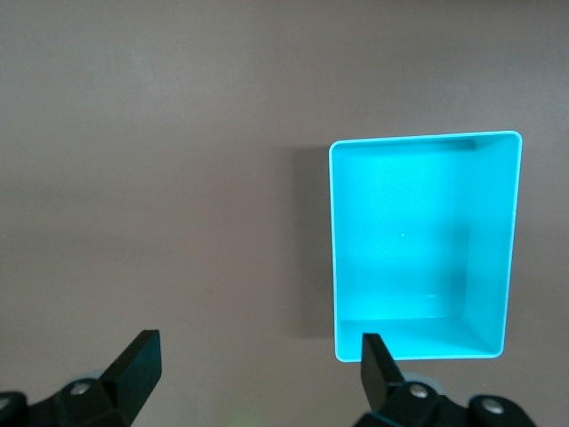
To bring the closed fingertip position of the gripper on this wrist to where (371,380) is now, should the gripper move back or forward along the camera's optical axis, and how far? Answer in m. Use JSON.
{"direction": "back", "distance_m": 0.034}

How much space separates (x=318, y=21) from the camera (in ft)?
1.642

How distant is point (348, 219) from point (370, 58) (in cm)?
24.6

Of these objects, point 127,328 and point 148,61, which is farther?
point 127,328

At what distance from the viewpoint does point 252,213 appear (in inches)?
22.35

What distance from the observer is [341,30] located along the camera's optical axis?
0.502m

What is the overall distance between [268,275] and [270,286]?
2.0 cm

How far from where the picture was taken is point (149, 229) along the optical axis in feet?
1.908

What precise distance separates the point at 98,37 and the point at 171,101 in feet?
0.468

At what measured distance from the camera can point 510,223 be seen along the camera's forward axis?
44.0cm

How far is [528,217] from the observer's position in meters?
0.548

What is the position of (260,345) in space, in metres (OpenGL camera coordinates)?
(-0.048, -0.236, -0.619)

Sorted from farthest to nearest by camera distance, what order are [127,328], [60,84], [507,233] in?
[127,328]
[60,84]
[507,233]

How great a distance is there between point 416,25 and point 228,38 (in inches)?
10.91

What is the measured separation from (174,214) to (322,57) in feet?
1.120

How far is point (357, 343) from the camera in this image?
21.09 inches

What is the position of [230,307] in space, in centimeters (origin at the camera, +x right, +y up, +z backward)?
(-9.8, -16.3, -60.6)

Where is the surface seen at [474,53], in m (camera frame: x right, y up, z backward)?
(0.276, 0.237, -0.500)

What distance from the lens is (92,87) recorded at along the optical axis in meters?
0.535

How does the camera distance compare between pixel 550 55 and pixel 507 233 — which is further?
pixel 550 55

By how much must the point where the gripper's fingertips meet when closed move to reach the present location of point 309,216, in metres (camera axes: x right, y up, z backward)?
(0.049, 0.057, -0.400)

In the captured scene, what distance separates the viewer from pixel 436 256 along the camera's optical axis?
0.566 meters

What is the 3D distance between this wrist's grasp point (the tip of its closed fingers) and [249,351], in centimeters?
50.0

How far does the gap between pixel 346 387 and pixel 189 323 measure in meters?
0.310

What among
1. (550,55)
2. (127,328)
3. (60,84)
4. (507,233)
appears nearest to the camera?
(507,233)

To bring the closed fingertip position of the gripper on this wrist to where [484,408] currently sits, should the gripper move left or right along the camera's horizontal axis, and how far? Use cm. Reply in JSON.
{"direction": "right", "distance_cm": 6.5}

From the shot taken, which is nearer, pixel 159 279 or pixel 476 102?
pixel 476 102
